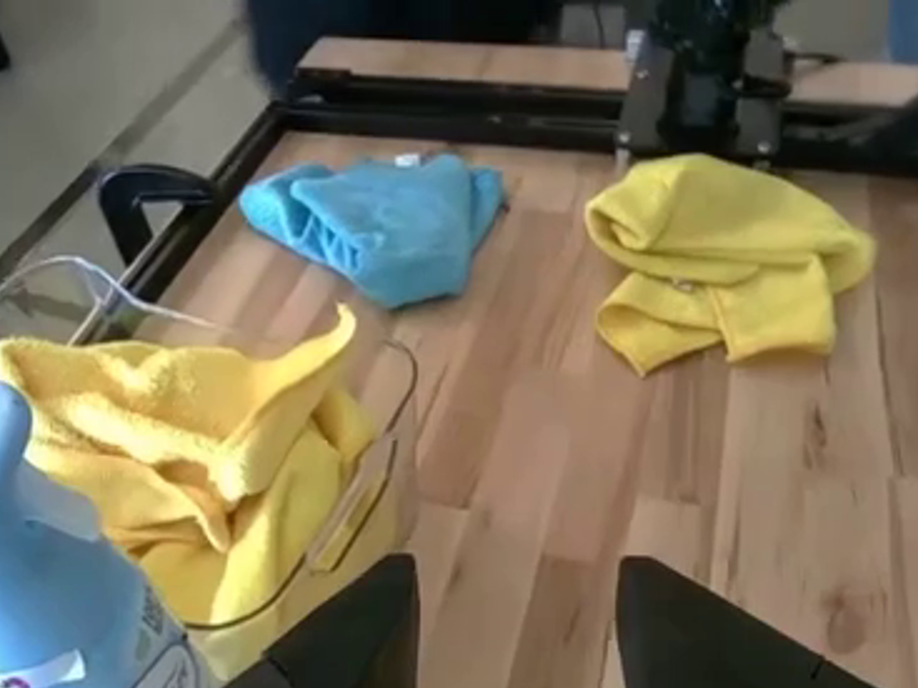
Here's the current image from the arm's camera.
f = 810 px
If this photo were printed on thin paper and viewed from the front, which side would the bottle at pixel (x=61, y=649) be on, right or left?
left
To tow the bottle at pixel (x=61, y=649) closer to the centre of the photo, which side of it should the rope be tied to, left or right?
right
